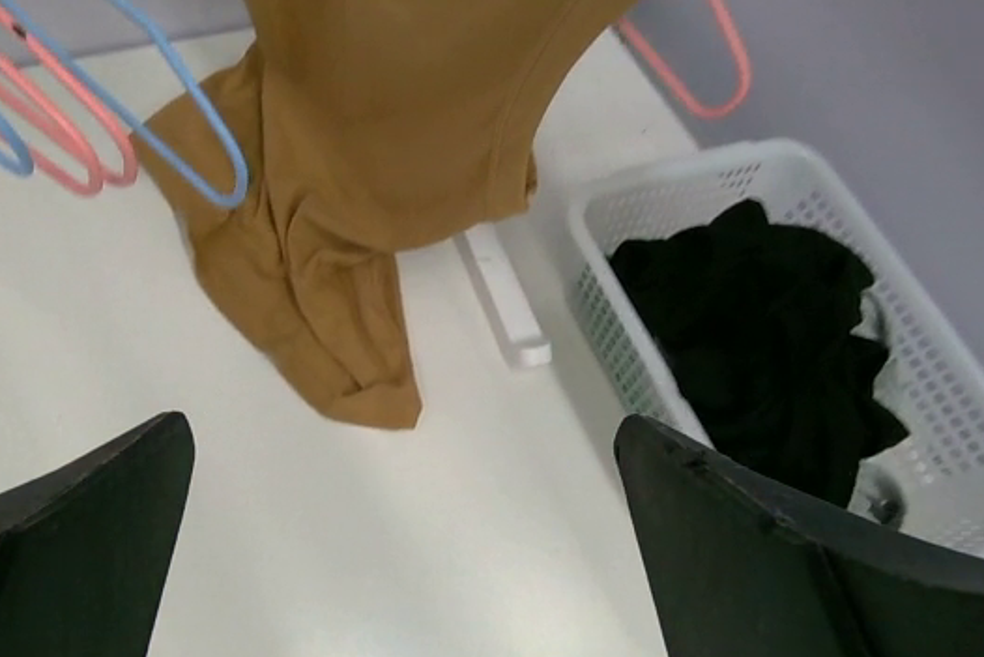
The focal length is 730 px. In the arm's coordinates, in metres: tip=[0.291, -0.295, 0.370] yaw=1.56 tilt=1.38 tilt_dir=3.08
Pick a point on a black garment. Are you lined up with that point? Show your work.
Black garment: at (747, 300)
Spot straight below the gripper: (278, 645)
Offset right in the image: about 0.260 m
Offset up in the image: about 0.193 m
Image right, in the arm's axes = (cos(yaw), sin(yaw)) = (cos(1.56), sin(1.56)) = (0.011, 1.000)
Image up, in the arm's axes = (-sin(yaw), cos(yaw)) = (-1.000, 0.011)
Move = offset right * image right + offset up * image up = 0.260 * (0.011, 1.000) + 0.193 * (-1.000, 0.011) = (-0.190, 0.262) m
New position = tip + move = (0.291, -0.295) + (-0.190, 0.262) = (0.101, -0.033) m
Distance to move = sqrt((-0.190)^2 + 0.262^2) = 0.324 m
Lined up (within 0.02 m)? 0.324 >= 0.02, so no
